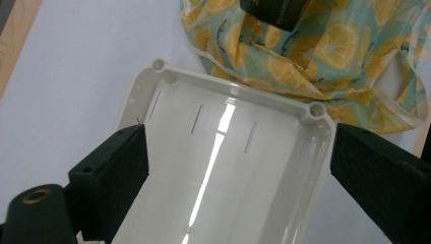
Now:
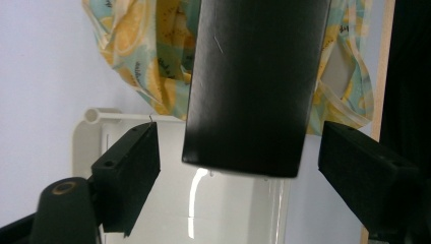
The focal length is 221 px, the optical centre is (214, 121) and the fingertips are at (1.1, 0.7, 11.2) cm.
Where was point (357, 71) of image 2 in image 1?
[413, 83]
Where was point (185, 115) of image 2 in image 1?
[248, 76]
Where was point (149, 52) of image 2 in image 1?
[239, 14]
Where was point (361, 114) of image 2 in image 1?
[414, 116]
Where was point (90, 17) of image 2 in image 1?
out of view
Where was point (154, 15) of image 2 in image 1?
out of view
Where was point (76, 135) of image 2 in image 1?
[138, 80]
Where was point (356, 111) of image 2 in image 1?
[409, 113]
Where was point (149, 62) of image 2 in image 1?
[236, 22]
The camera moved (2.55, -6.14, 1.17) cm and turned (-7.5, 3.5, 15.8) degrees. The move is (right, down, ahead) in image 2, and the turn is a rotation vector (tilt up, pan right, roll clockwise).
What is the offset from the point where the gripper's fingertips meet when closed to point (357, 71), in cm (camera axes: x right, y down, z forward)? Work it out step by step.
Same point in image 1: (413, 83)
Lens distortion: small
With the camera's turn undone = (413, 83) rotated by (7.5, -3.5, -15.8) degrees = (377, 4)
Disparity in y = 4 - 71 = -67 px
Pixels from centre = 4 - 121 = -117 px
Depth = (focal length × move down - pixels from centre × move ahead) / disparity = (221 × (-6.14) - (-117) × 1.17) / (-67) = (-1356.94 - (-136.89)) / (-67) = -1220.05 / (-67) = 18.2 cm
Right of the camera = (x - centre x) × depth / focal length = (357 - 214) × 18.2 / 221 = 11.8 cm
Down from the camera = (y - centre y) × depth / focal length = (71 - 121) × 18.2 / 221 = -4.1 cm
Offset = (right, down, depth) - fingertips = (11.8, -4.1, 18.2) - (1.1, 0.7, 11.2) = (10.7, -4.8, 7.0) cm
Would the fingertips close on that exact spot? no
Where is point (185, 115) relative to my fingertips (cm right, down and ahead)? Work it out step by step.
Same point in image 1: (248, 76)
Lens distortion: small
With the camera's turn undone = (248, 76) rotated by (7.5, -3.5, -15.8) degrees = (217, 40)
Disparity in y = 40 - 115 = -75 px
Pixels from centre = 40 - 121 = -81 px
Depth = (focal length × move down - pixels from centre × move ahead) / disparity = (221 × (-6.14) - (-81) × 1.17) / (-75) = (-1356.94 - (-94.77)) / (-75) = -1262.17 / (-75) = 16.8 cm
Right of the camera = (x - centre x) × depth / focal length = (185 - 214) × 16.8 / 221 = -2.2 cm
Down from the camera = (y - centre y) × depth / focal length = (115 - 121) × 16.8 / 221 = -0.5 cm
Offset = (right, down, depth) - fingertips = (-2.2, -0.5, 16.8) - (1.1, 0.7, 11.2) = (-3.3, -1.2, 5.6) cm
Would the fingertips close on that exact spot? no
